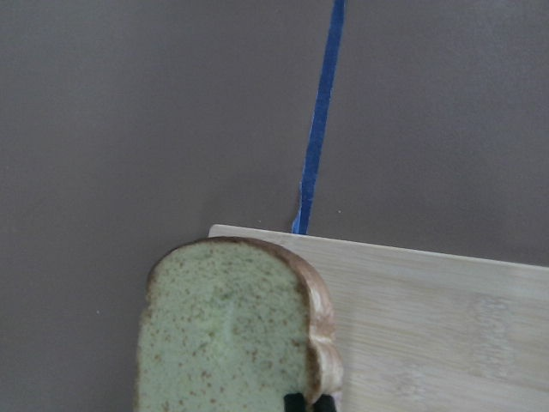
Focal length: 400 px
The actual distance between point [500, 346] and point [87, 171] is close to 12 inches.
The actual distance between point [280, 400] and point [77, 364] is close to 8 inches.
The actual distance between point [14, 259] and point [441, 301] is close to 13 inches.
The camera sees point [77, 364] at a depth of 11 inches.
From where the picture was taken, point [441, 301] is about 8 inches away.
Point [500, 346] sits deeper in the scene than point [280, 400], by 2 inches.
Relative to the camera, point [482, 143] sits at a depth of 9 inches.
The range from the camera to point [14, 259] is 13 inches.
